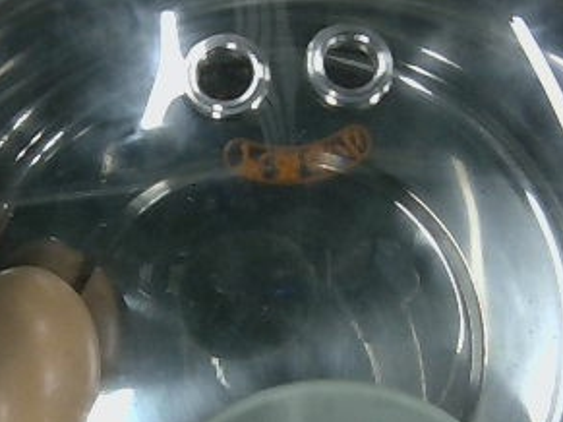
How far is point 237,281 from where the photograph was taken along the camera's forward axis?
291 millimetres

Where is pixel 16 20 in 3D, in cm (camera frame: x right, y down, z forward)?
(-5.8, -4.2, 19.6)

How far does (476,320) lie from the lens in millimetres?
294

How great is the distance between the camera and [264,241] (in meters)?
0.291

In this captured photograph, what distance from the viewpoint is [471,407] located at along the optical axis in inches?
11.53

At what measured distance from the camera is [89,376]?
0.834 ft

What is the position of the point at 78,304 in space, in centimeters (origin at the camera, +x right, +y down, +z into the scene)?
(-5.8, 2.7, 25.4)

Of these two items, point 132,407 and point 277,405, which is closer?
point 277,405

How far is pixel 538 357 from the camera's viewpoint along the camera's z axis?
0.928 feet

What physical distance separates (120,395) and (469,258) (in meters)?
0.119

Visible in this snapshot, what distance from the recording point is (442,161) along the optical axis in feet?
0.905

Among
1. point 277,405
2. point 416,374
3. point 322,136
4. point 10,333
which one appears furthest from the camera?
point 416,374

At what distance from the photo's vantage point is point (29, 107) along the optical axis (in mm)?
221

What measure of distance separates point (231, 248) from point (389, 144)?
61mm

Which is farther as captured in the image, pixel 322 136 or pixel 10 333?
pixel 322 136

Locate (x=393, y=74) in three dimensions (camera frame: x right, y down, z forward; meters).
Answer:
(0.031, -0.038, 0.247)

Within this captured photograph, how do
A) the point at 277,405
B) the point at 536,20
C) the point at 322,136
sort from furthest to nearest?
1. the point at 322,136
2. the point at 536,20
3. the point at 277,405

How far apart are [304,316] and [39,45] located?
132 mm

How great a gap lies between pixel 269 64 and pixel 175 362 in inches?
3.98

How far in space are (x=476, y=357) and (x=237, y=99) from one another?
11.7 centimetres

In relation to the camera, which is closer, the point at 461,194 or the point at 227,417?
the point at 227,417

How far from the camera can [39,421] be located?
0.800ft

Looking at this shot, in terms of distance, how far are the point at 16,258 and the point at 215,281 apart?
6.5cm
